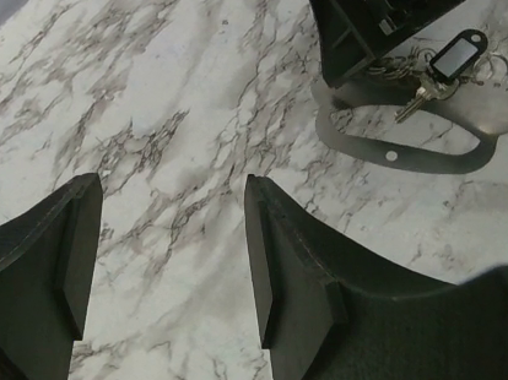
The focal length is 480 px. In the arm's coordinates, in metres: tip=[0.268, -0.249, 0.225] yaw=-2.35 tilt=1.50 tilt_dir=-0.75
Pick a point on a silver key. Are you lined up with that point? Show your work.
Silver key: pixel (431, 90)
Going straight down, the gripper lands at: (301, 331)
Offset right in the image ≈ 0.118 m
Offset up in the image ≈ 0.153 m
Image right, in the arm's axes = (cos(yaw), sin(yaw)) = (cos(-2.35), sin(-2.35)) = (-0.703, -0.711)
Image up, in the arm's axes = (-sin(yaw), cos(yaw)) = (0.711, -0.703)
Move = offset right · image right + offset up · image up = 0.118 · (-0.703, -0.711) + 0.153 · (0.711, -0.703) = (0.026, -0.191) m
Target = tip + move = (0.268, -0.249) + (0.026, -0.191) = (0.294, -0.440) m
Length of the move = √(0.026² + (-0.191)²) = 0.193 m
Lined up (within 0.02 m)? 0.193 ≥ 0.02, so no
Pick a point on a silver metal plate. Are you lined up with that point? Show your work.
Silver metal plate: pixel (488, 108)
Going straight down, the gripper lands at: (301, 331)
Offset right in the image ≈ 0.151 m
Offset up in the image ≈ 0.134 m
Image right, in the arm's axes = (cos(yaw), sin(yaw)) = (cos(-2.35), sin(-2.35)) = (-0.703, -0.711)
Image up, in the arm's axes = (-sin(yaw), cos(yaw)) = (0.711, -0.703)
Move = offset right · image right + offset up · image up = 0.151 · (-0.703, -0.711) + 0.134 · (0.711, -0.703) = (-0.011, -0.202) m
Target = tip + move = (0.268, -0.249) + (-0.011, -0.202) = (0.257, -0.451) m
Length of the move = √((-0.011)² + (-0.202)²) = 0.202 m
Lined up (within 0.02 m)? 0.202 ≥ 0.02, so no
